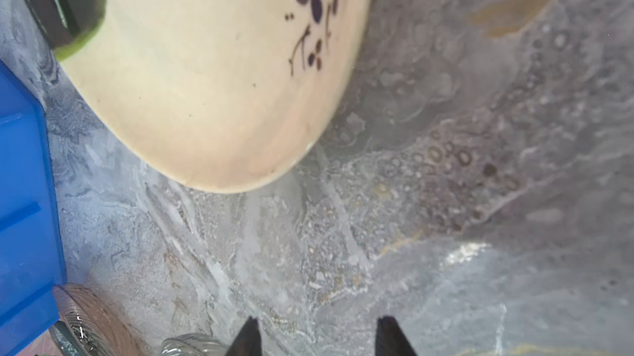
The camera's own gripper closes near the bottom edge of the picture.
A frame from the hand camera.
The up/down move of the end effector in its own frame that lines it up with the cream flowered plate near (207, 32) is 68 millimeters up.
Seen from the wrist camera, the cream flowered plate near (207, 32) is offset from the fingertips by 34 millimeters to the left.
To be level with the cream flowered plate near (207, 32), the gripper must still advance 55 millimeters.
